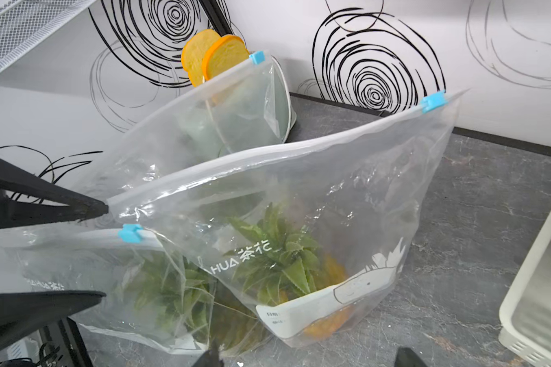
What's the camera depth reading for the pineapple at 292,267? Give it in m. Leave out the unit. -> 0.248
